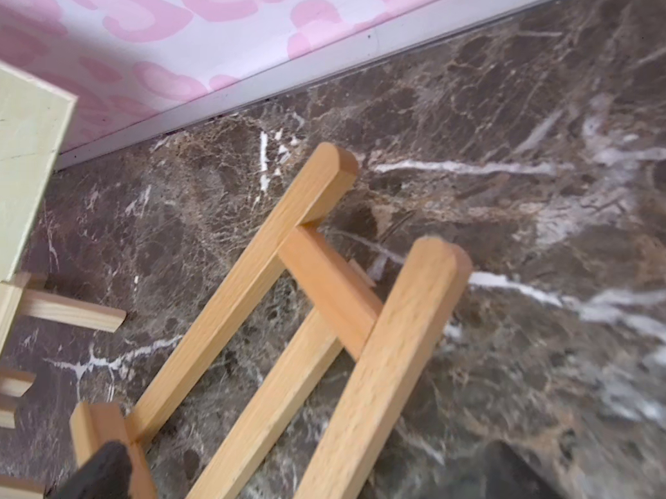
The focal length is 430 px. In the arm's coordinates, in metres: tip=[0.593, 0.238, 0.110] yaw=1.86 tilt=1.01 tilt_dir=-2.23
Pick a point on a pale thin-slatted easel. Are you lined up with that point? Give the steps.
Pale thin-slatted easel: at (388, 334)
Spot straight below the gripper: (476, 423)
Offset right in the image: about -0.014 m
Offset up in the image: about 0.029 m
Image right, in the arm's axes = (cos(yaw), sin(yaw)) = (cos(1.86), sin(1.86)) = (-0.285, 0.958)
Image up, in the arm's axes = (-sin(yaw), cos(yaw)) = (-0.958, -0.285)
Move = offset right * image right + offset up * image up = -0.014 * (-0.285, 0.958) + 0.029 * (-0.958, -0.285) = (-0.024, -0.022) m
Goal = tip + move = (0.593, 0.238) + (-0.024, -0.022) = (0.569, 0.216) m
Distance to move = sqrt((-0.024)^2 + (-0.022)^2) = 0.033 m
Lined up (within 0.02 m)? 0.033 >= 0.02, so no
